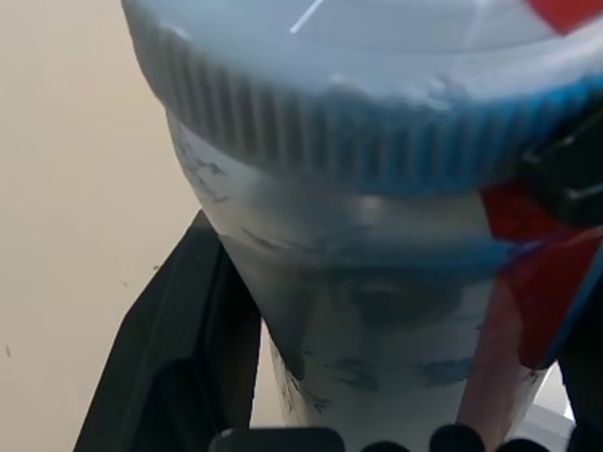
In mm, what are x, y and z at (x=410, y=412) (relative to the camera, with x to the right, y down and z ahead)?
(16, 27, 95)

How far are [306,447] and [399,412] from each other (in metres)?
0.033

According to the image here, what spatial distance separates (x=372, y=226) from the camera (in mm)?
65

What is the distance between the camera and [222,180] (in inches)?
2.75

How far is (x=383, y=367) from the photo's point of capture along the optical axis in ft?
0.285

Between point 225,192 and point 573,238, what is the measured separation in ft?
0.126

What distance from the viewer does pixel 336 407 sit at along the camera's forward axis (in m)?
0.100

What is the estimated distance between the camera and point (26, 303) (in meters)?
0.218

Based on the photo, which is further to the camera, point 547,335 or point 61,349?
point 61,349

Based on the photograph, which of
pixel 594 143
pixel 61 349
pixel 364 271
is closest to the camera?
pixel 594 143

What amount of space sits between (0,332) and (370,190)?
0.186 meters

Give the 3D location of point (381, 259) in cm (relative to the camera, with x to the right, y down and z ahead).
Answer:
(0.9, 0.4, 6.9)

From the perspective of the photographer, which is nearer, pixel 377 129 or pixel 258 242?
pixel 377 129

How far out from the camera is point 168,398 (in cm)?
8.2

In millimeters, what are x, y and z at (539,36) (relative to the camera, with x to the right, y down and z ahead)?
(20, -16, 52)

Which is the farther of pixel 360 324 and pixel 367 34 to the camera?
pixel 360 324

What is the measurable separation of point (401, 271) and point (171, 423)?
3.6 centimetres

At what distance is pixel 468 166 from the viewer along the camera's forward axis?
5.5 centimetres

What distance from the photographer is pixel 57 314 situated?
0.215 m

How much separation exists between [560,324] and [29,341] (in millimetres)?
174

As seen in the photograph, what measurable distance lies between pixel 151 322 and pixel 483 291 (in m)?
0.043

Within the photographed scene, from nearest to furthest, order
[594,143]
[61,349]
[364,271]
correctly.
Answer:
[594,143] < [364,271] < [61,349]

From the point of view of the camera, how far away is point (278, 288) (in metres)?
0.081
